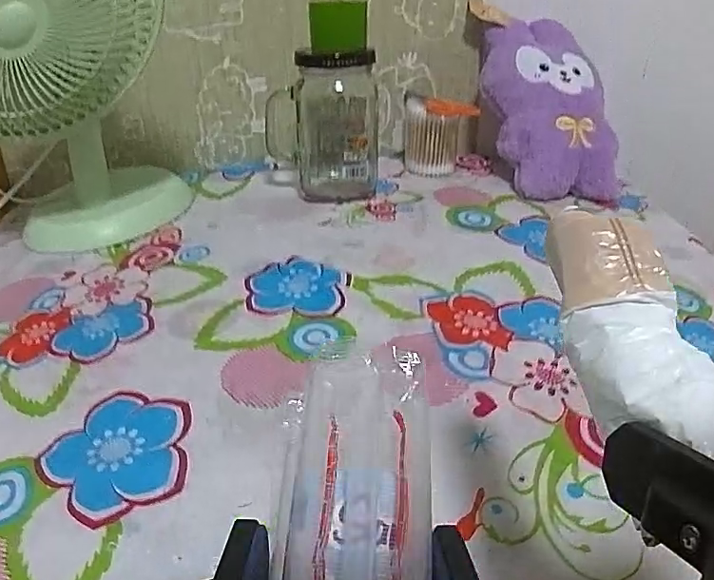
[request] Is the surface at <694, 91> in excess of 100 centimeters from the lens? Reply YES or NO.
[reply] NO
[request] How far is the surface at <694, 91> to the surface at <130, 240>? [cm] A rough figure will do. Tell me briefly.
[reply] I'd say 73 centimeters.
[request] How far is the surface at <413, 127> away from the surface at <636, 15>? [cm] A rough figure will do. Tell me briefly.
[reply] Somewhere around 35 centimeters.
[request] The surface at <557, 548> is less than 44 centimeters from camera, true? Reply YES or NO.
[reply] YES
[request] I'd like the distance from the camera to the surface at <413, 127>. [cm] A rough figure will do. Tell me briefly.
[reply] It's 59 centimeters away.
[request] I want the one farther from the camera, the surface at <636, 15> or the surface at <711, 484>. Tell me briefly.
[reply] The surface at <636, 15>, by depth.
